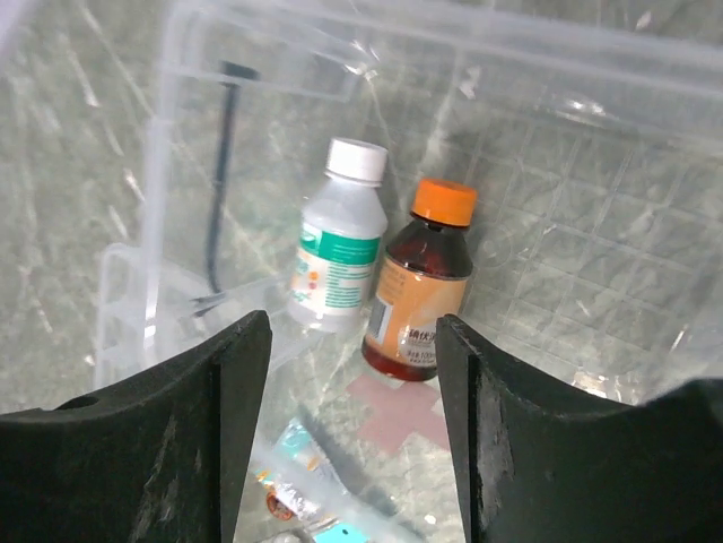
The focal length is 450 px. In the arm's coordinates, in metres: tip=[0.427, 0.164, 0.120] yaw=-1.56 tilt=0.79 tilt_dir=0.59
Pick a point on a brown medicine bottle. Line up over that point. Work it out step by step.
Brown medicine bottle: at (427, 263)
Spot straight below the gripper: (431, 276)
Gap right in the picture ≈ -0.003 m
Gap up in the picture ≈ 0.006 m
Picture right, in the arm's axes = (cos(yaw), sin(yaw)) = (cos(-1.56), sin(-1.56)) = (0.011, -1.000)
Picture up, in the arm's axes = (-sin(yaw), cos(yaw)) = (1.000, 0.011)
Move = gap right · picture right + gap up · picture up = -0.003 · (0.011, -1.000) + 0.006 · (1.000, 0.011) = (0.006, 0.003) m
Goal = tip + move = (0.427, 0.164) + (0.006, 0.003) = (0.433, 0.167) m
Length of the move = √(0.006² + 0.003²) = 0.007 m
Already lined up (within 0.02 m)? 0.007 < 0.02, so yes
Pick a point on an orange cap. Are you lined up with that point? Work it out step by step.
Orange cap: at (443, 200)
Spot straight below the gripper: (431, 276)
Gap right in the picture ≈ 0.001 m
Gap up in the picture ≈ 0.034 m
Picture right, in the arm's axes = (cos(yaw), sin(yaw)) = (cos(-1.56), sin(-1.56)) = (0.011, -1.000)
Picture up, in the arm's axes = (-sin(yaw), cos(yaw)) = (1.000, 0.011)
Move = gap right · picture right + gap up · picture up = 0.001 · (0.011, -1.000) + 0.034 · (1.000, 0.011) = (0.034, -0.001) m
Goal = tip + move = (0.427, 0.164) + (0.034, -0.001) = (0.461, 0.163) m
Length of the move = √(0.034² + (-0.001)²) = 0.034 m
Lined up (within 0.02 m)? 0.034 ≥ 0.02, so no
